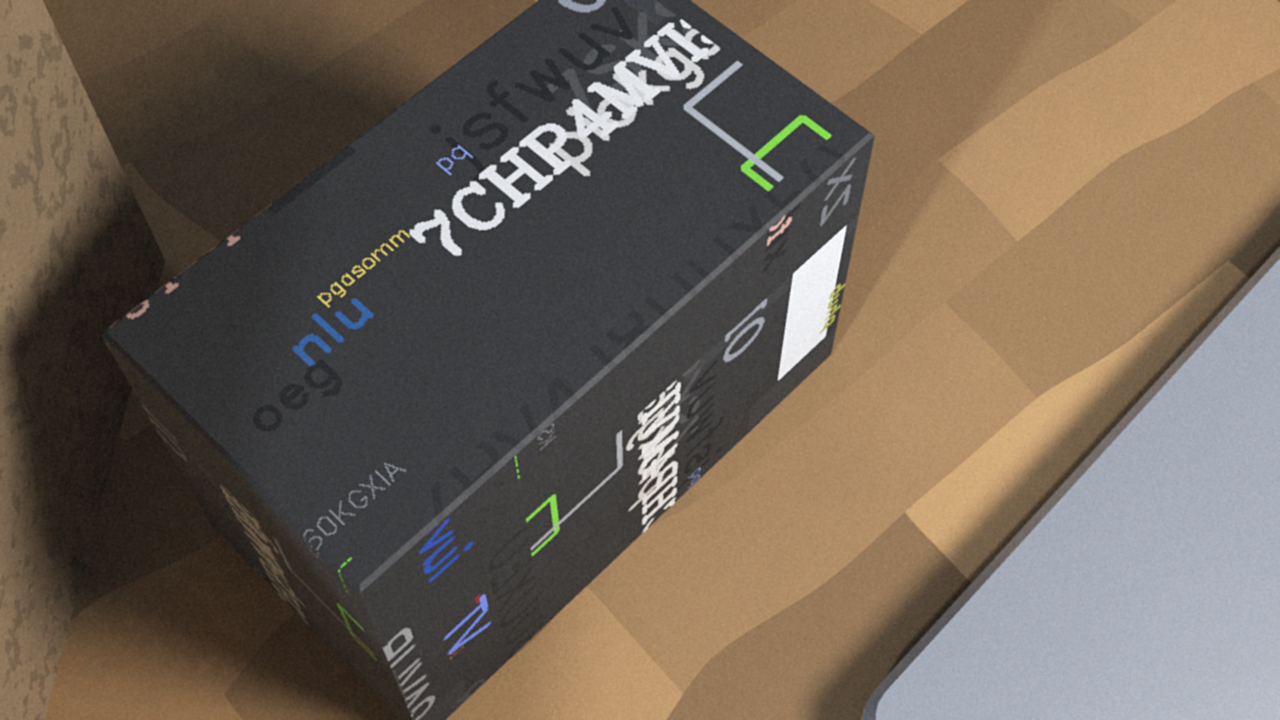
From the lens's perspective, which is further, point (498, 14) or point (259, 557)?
point (498, 14)

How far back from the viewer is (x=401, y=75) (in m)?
0.397

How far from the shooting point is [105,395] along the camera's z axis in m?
0.340

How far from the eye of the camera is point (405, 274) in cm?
27.4

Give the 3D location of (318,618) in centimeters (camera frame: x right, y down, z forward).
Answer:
(-6.0, 4.9, 30.7)

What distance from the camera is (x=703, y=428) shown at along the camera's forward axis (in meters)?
0.323

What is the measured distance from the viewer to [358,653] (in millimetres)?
298

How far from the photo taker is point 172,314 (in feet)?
0.888

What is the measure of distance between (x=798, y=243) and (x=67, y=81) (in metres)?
0.141

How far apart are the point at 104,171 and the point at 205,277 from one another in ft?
0.234

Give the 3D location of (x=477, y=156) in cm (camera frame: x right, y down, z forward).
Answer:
(-2.8, -3.6, 28.6)

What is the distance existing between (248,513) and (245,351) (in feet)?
0.104

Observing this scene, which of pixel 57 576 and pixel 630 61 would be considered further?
pixel 57 576

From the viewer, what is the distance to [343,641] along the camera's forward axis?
302mm

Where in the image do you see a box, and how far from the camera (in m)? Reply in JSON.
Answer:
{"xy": [504, 331], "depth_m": 0.269}

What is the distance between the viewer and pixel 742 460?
0.346 meters

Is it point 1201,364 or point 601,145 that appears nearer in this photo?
point 601,145

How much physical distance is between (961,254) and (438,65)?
13.4cm
